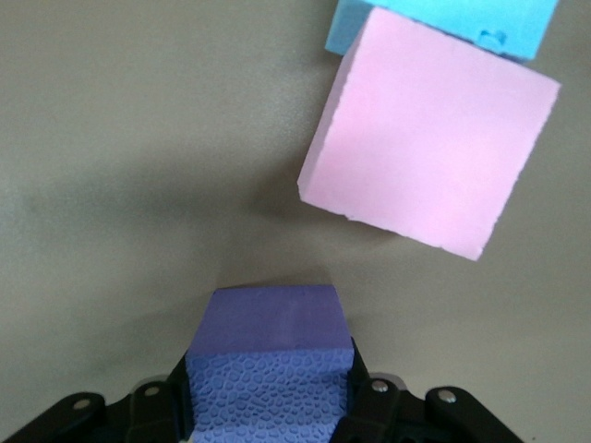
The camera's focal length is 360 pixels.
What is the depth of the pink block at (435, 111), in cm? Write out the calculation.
Real size: about 6.0 cm
Edges: (387, 229), (464, 42)
Apparent size = sqrt((464 - 387)^2 + (229 - 42)^2) = 202 px
Distance from the camera = focal length * real size / apparent size = 360 * 6.0 / 202 = 10.7 cm
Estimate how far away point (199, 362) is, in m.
0.12
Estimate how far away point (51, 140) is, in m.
0.16
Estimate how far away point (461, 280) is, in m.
0.18
